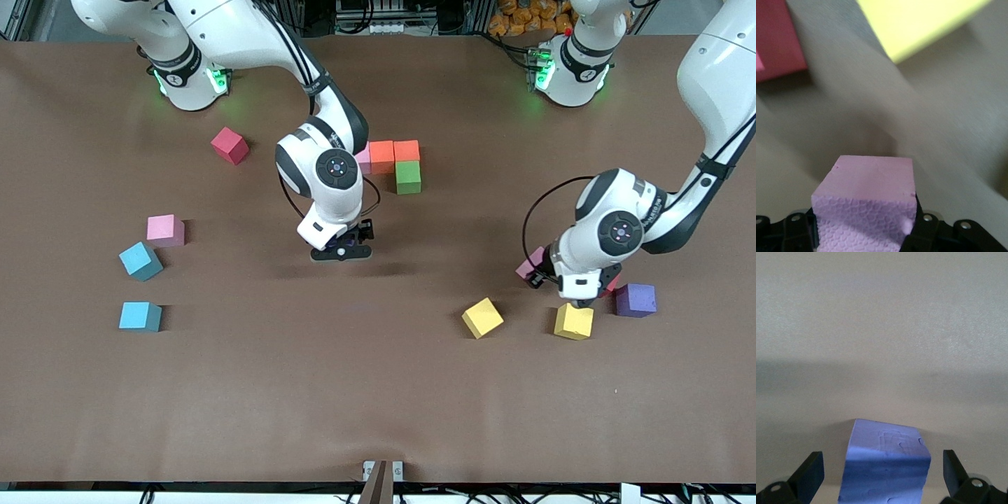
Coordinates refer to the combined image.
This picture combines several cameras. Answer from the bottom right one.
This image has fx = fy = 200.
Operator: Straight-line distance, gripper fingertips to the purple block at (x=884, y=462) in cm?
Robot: 1.8
